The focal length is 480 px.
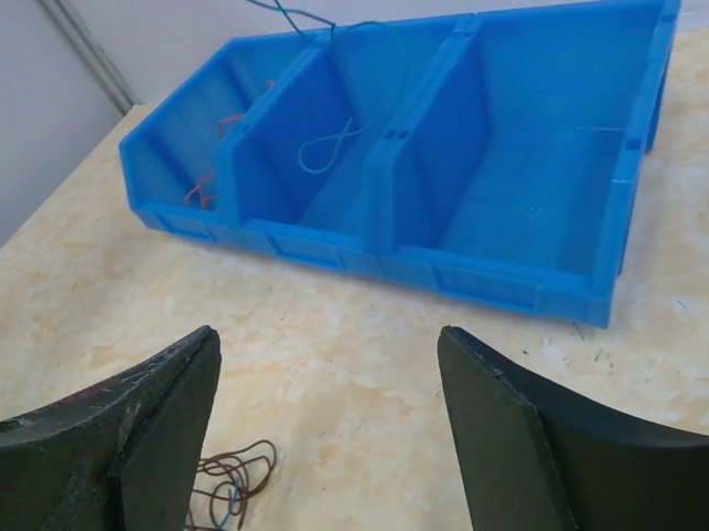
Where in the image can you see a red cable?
(187,198)

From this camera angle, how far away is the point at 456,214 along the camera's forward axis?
1.384 feet

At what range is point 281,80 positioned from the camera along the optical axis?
0.451 metres

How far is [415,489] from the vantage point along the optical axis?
28.9 cm

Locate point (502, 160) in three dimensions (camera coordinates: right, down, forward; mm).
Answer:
(137, -97, 449)

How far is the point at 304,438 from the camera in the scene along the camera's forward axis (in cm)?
33.3

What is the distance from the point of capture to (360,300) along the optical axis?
15.67 inches

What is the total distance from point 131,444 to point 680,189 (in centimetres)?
42.2

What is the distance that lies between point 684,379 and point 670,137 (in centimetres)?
23.1

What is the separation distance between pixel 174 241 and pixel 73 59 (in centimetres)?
48.5

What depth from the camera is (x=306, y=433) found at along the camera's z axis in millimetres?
335

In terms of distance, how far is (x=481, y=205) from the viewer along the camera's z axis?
0.421m

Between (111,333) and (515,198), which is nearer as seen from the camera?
(515,198)

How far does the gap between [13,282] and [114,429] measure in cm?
63.9

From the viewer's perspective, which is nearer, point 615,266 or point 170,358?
point 170,358

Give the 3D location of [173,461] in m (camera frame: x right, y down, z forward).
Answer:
(-0.040, 0.044, 0.104)

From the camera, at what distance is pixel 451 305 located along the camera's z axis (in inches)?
14.47

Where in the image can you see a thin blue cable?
(339, 137)

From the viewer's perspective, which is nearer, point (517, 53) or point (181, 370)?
point (181, 370)
